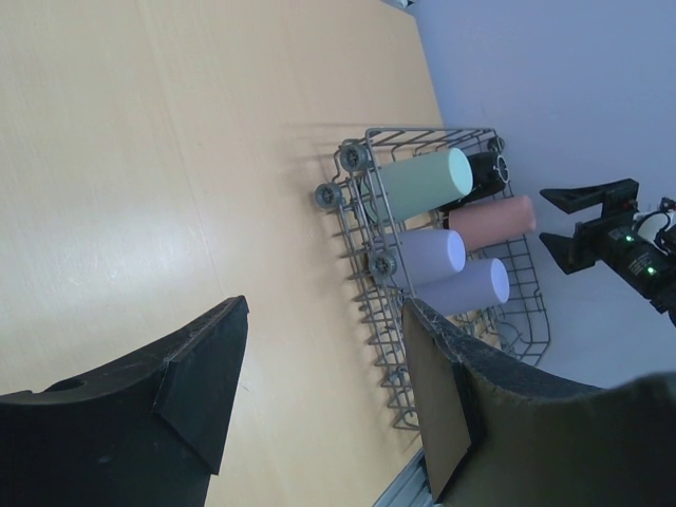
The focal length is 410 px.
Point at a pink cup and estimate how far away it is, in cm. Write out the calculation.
Location: (484, 224)
Opposite edges: (485, 203), (497, 243)
Size in the image = √((497 - 485)² + (243 - 203)²) = 42 px
Actual size ≈ 7.2 cm
Distance from the camera = focal length × actual size / size in the image = 410 × 7.2 / 42 = 70.3 cm
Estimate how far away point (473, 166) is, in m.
0.669
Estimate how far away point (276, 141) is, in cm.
47.3
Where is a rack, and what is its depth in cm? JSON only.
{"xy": [514, 326], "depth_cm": 85.7}
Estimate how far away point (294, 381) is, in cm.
43.3
